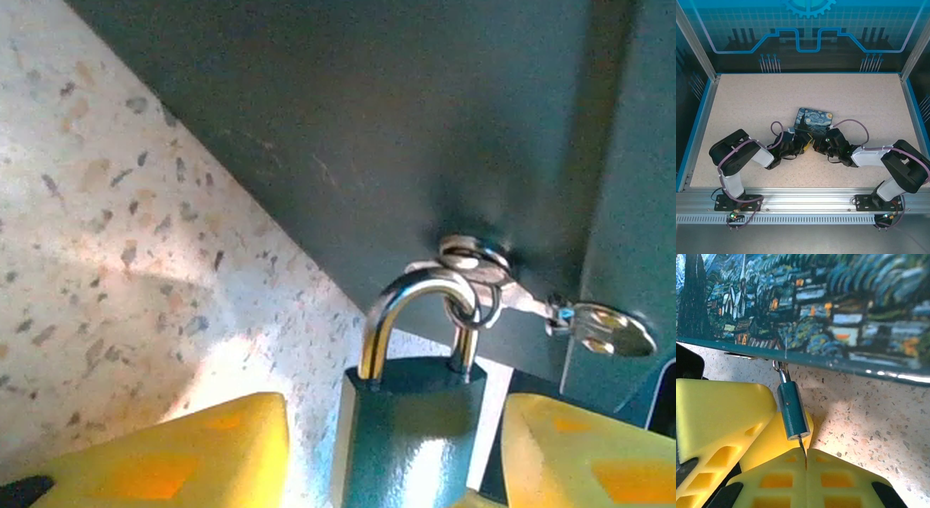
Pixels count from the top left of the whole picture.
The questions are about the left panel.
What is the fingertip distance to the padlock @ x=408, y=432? About 0.6 centimetres straight-line.
